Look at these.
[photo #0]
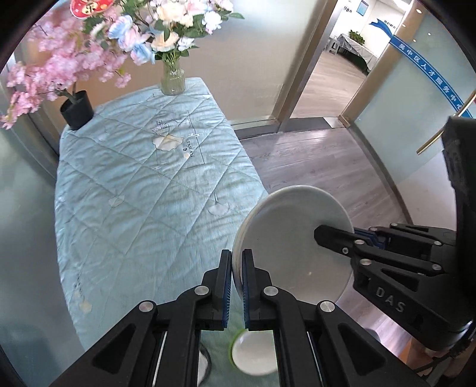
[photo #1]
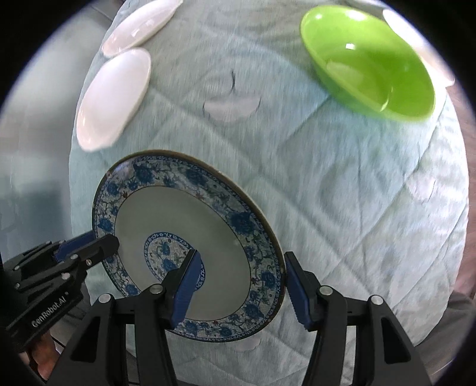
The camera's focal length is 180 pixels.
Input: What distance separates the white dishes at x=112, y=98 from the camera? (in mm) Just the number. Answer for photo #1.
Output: 160
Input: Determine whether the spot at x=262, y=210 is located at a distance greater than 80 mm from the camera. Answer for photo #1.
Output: yes
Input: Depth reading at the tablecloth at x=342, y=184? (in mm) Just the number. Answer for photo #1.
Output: 122
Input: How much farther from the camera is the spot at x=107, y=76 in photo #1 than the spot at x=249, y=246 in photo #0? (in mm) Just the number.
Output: 34
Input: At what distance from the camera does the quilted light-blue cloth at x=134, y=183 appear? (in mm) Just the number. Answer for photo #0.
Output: 398
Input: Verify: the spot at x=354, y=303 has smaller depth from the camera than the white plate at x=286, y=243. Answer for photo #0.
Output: no
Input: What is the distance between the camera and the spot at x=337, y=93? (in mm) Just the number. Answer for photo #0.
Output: 1721
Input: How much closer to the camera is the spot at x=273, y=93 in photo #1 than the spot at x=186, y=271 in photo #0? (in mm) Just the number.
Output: 224
